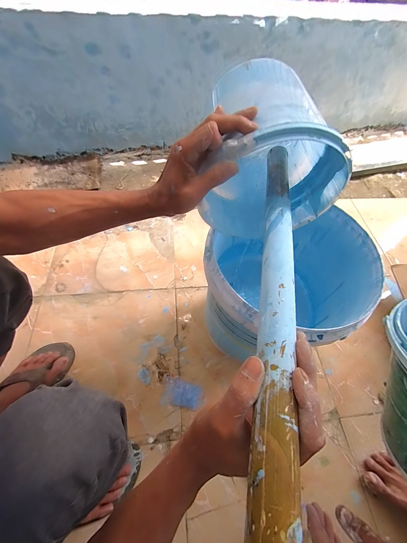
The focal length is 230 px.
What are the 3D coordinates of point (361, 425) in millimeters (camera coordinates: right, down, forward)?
(405, 394, 595)

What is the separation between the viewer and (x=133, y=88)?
0.886 metres

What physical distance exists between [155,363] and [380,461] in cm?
58.2

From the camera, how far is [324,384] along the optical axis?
632 millimetres

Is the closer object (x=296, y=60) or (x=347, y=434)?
(x=347, y=434)

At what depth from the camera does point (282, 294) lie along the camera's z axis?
21.9cm

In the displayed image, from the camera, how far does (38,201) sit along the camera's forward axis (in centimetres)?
30.1

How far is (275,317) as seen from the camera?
8.14 inches

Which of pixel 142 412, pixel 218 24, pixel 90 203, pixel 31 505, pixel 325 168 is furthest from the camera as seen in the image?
pixel 218 24

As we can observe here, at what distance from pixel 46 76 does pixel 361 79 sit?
1338 mm

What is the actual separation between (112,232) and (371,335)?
3.016 ft

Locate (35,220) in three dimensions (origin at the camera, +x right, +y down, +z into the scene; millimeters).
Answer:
(-217, -65, 299)

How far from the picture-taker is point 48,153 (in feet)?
3.322

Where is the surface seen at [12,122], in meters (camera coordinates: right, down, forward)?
(-0.740, -0.579, 0.902)

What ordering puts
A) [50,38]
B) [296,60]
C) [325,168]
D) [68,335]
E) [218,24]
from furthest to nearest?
[296,60] → [218,24] → [50,38] → [68,335] → [325,168]

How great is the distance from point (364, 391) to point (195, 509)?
0.511 meters

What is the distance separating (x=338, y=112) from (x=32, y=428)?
1.645 metres

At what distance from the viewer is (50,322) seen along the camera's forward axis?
2.197 ft

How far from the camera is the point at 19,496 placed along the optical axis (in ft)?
0.626

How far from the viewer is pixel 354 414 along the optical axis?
606 millimetres

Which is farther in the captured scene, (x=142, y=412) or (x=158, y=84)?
(x=158, y=84)

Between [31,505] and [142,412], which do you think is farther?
[142,412]

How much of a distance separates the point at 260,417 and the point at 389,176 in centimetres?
145.3
